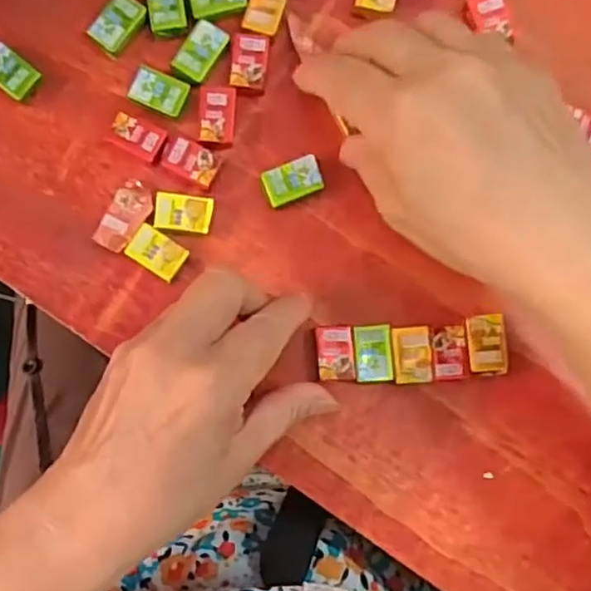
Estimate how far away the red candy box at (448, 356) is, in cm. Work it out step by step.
Edges: (447, 325), (452, 380)
True size ≈ 2.5 cm
Apparent size = √((452 − 447)² + (380 − 325)²) = 55 px
Focal length ≈ 650 px
Depth = focal length × true size ÷ apparent size = 650 × 2.5 ÷ 55 = 29.5 cm
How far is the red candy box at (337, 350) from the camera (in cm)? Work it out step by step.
Edges: (335, 326), (335, 382)
True size ≈ 2.6 cm
Apparent size = 382 − 326 = 56 px
Depth = focal length × true size ÷ apparent size = 650 × 2.6 ÷ 56 = 30.2 cm
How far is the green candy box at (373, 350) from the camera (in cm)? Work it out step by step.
Edges: (371, 325), (376, 383)
True size ≈ 2.7 cm
Apparent size = √((376 − 371)² + (383 − 325)²) = 58 px
Depth = focal length × true size ÷ apparent size = 650 × 2.7 ÷ 58 = 30.3 cm
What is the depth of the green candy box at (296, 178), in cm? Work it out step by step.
Edges: (263, 193), (321, 170)
True size ≈ 2.9 cm
Apparent size = √((321 − 263)² + (193 − 170)²) = 62 px
Depth = focal length × true size ÷ apparent size = 650 × 2.9 ÷ 62 = 30.4 cm
